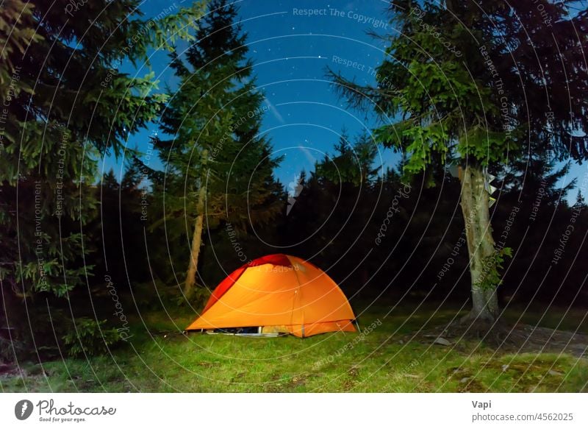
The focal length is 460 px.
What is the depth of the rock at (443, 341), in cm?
517.2
